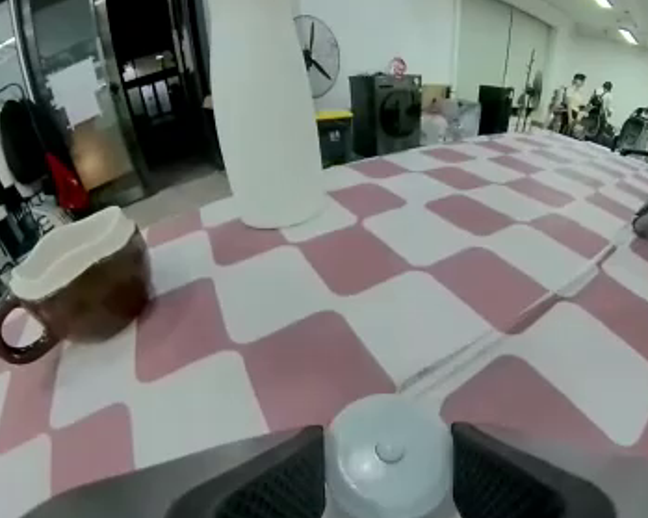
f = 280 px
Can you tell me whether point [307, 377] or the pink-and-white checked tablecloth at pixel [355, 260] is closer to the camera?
Point [307, 377]

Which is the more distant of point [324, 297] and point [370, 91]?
Point [370, 91]

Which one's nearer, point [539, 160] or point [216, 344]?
Point [216, 344]

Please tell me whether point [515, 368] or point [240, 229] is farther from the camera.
Point [240, 229]

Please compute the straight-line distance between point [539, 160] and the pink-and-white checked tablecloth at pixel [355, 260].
Approximately 0.427m

